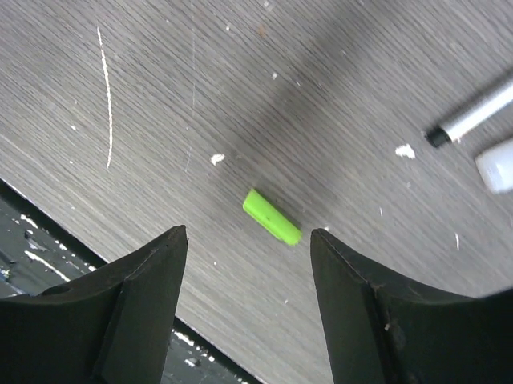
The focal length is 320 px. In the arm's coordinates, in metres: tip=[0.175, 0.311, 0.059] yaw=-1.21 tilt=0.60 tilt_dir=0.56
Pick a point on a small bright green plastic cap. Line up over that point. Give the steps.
Small bright green plastic cap: at (257, 207)
Going straight down, the gripper lands at: (257, 207)
Gap right in the picture ≈ 0.000 m
Gap up in the picture ≈ 0.000 m
Picture right, in the arm's axes = (cos(yaw), sin(yaw)) = (cos(-1.21), sin(-1.21)) = (0.353, -0.936)
Picture up, in the arm's axes = (-sin(yaw), cos(yaw)) = (0.936, 0.353)
Move = gap right × picture right + gap up × picture up = 0.000 × (0.353, -0.936) + 0.000 × (0.936, 0.353) = (0.000, 0.000) m
New position = tip + move = (0.175, 0.311) + (0.000, 0.000) = (0.175, 0.311) m
Distance to move = √(0.000² + 0.000²) = 0.000 m
Lined up to begin with (within 0.02 m)? 0.000 < 0.02, so yes
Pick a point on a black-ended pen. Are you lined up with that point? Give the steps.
Black-ended pen: at (498, 96)
Going straight down, the gripper lands at: (257, 207)
Gap right in the picture ≈ 0.117 m
Gap up in the picture ≈ 0.062 m
Picture right, in the arm's axes = (cos(yaw), sin(yaw)) = (cos(-1.21), sin(-1.21)) = (0.353, -0.936)
Picture up, in the arm's axes = (-sin(yaw), cos(yaw)) = (0.936, 0.353)
Move = gap right × picture right + gap up × picture up = 0.117 × (0.353, -0.936) + 0.062 × (0.936, 0.353) = (0.099, -0.088) m
New position = tip + move = (0.175, 0.311) + (0.099, -0.088) = (0.274, 0.223) m
Distance to move = √(0.099² + (-0.088)²) = 0.132 m
Lined up (within 0.02 m)? 0.132 ≥ 0.02, so no
